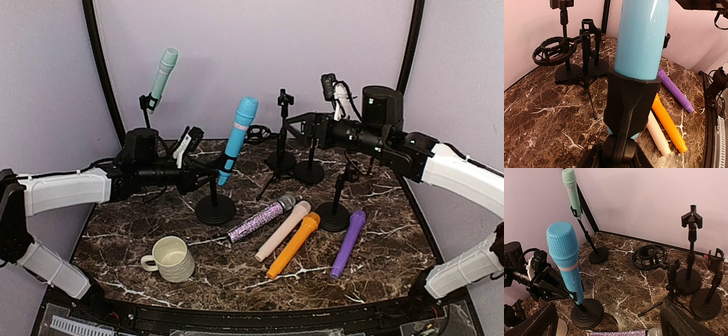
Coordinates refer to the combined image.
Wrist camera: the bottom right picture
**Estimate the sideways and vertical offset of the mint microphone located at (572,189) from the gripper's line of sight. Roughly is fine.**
12 centimeters left, 8 centimeters up

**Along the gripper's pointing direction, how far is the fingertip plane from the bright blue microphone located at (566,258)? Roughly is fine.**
9 centimeters

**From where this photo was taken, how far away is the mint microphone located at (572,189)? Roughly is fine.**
40 centimeters

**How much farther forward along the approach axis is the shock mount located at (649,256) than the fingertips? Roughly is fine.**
21 centimeters

